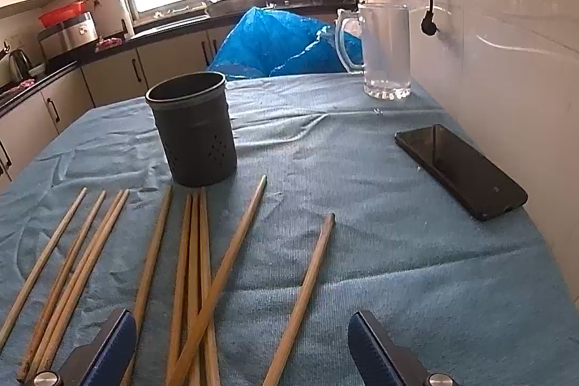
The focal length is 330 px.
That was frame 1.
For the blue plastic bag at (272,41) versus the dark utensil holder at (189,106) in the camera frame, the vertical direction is up.
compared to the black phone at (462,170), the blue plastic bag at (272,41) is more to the left in this shot.
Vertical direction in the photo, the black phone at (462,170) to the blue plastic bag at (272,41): up.
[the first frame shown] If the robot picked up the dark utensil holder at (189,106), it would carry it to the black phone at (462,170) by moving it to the right in the frame.
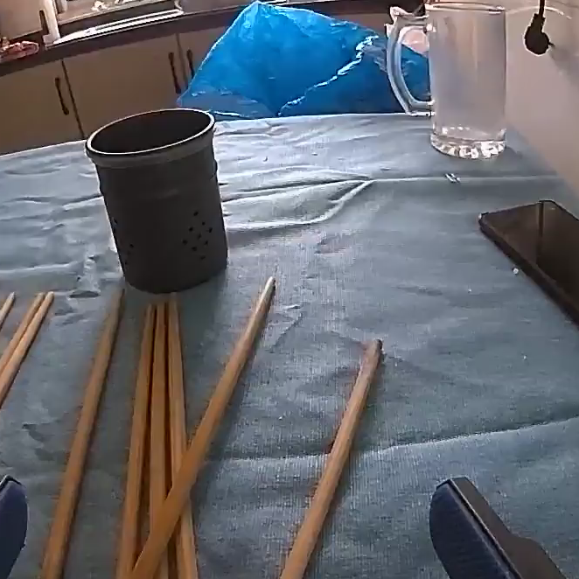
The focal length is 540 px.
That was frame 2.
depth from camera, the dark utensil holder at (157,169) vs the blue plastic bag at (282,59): closer
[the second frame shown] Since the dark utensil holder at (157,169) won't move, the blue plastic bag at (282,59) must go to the left in the image to meet it.
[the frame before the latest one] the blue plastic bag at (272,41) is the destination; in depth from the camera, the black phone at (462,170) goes farther
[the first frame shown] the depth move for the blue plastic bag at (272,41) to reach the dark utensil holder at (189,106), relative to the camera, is closer
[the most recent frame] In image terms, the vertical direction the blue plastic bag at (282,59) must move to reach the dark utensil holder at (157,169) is down.
